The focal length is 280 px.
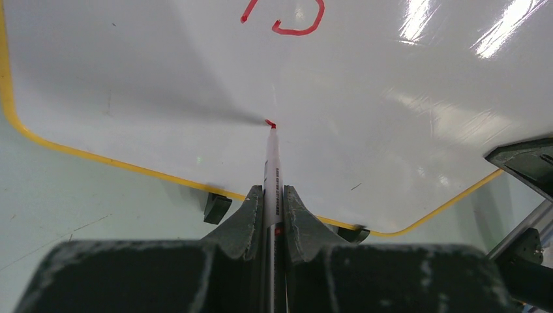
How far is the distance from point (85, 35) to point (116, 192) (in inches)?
4.94

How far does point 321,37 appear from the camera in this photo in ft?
0.48

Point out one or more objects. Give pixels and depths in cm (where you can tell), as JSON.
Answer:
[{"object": "board", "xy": [391, 85], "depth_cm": 17.2}, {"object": "red marker", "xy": [272, 166]}]

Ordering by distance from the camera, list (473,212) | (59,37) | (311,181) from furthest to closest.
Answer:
(473,212)
(311,181)
(59,37)

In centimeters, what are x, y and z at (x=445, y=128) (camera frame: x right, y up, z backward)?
(12.0, 2.1, -20.1)

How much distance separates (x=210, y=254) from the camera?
3.3cm

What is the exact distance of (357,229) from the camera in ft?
0.94

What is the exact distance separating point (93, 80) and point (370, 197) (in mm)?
225

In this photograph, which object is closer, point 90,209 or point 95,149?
point 95,149

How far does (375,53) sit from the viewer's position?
15.6cm

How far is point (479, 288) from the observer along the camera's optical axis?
31mm

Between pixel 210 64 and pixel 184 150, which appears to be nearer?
pixel 210 64

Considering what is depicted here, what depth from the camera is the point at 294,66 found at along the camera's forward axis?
0.16 m

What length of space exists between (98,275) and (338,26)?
0.483ft

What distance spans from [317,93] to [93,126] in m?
0.14

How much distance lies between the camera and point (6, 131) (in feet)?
0.63

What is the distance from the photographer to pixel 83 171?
0.694ft

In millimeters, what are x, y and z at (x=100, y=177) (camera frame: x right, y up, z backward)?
(-139, -16, -216)
